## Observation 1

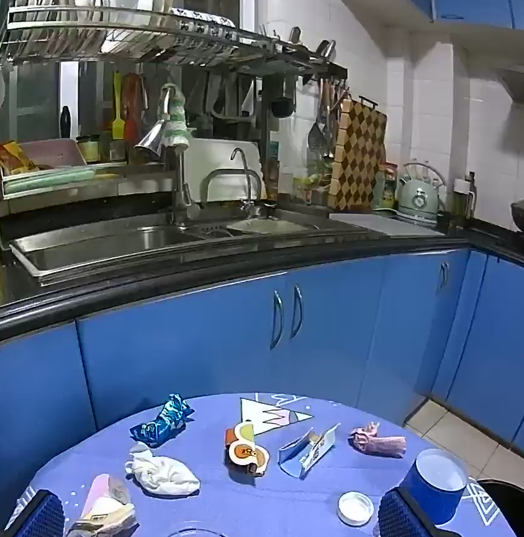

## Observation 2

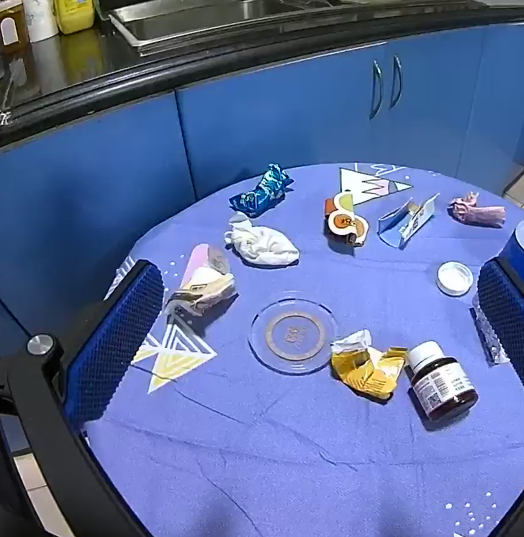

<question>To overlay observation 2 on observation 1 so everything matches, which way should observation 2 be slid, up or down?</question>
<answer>Down</answer>
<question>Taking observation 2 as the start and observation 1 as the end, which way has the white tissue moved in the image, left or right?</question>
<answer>Left</answer>
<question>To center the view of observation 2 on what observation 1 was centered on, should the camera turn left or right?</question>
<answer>Right</answer>
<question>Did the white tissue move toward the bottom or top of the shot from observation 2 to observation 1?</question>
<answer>Bottom</answer>
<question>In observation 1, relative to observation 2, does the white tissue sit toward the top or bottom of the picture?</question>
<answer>Bottom</answer>
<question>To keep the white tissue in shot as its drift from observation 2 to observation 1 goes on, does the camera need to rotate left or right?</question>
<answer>Left</answer>
